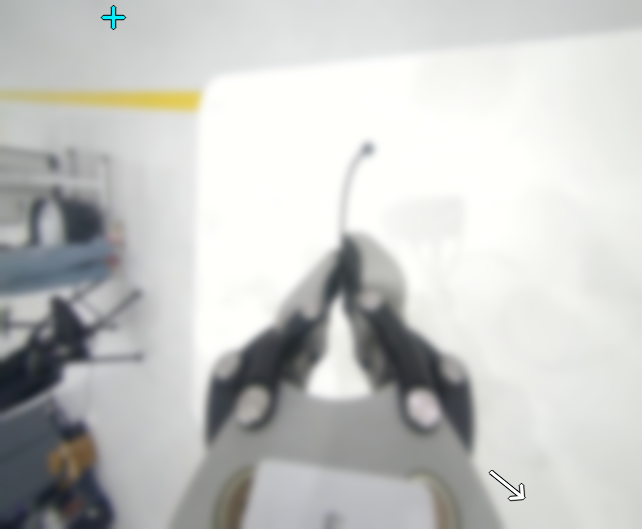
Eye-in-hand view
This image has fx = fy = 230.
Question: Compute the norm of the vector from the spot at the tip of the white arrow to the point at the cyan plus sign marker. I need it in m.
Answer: 2.98 metres

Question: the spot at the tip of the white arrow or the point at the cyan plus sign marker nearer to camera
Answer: the spot at the tip of the white arrow

